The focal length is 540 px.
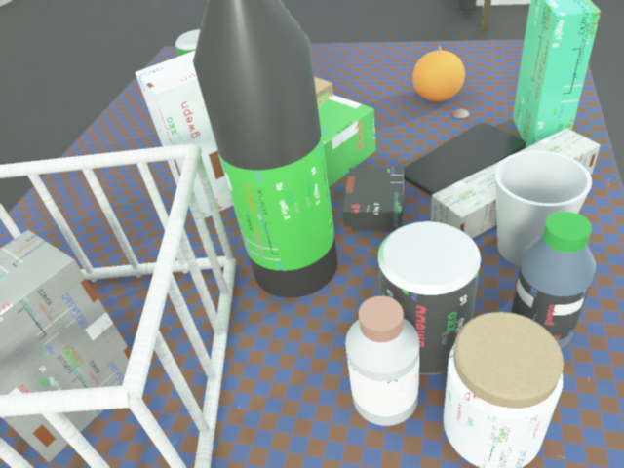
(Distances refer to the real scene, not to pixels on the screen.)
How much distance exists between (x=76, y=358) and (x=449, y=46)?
0.73m

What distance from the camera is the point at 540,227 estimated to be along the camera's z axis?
18.45 inches

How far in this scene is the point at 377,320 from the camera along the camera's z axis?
14.19 inches

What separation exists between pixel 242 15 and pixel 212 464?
0.33 meters

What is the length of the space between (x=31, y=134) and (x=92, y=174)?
2182mm

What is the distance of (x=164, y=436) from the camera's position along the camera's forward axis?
0.33 meters

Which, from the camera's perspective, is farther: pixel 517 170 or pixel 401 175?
pixel 401 175

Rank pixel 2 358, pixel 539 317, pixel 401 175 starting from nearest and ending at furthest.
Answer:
pixel 2 358, pixel 539 317, pixel 401 175

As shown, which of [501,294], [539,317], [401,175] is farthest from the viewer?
[401,175]

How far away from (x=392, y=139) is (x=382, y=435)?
0.40m

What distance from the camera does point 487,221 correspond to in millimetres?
550

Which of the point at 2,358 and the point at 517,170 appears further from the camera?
the point at 517,170

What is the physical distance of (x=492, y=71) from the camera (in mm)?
797

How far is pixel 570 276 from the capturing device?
389mm

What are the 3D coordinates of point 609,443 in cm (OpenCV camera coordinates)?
(21.5, 15.1, 38.8)

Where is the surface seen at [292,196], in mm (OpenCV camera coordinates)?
(-16, -31, 440)

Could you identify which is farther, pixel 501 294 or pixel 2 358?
pixel 501 294

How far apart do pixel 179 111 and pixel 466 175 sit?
324 mm

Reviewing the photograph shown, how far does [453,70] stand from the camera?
0.71m

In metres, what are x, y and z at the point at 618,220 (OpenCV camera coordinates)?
(0.312, -0.013, 0.546)

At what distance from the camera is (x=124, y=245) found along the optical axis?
1.765 feet

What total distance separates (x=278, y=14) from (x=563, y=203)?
27.5 centimetres

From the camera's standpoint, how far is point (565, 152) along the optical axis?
0.57 m
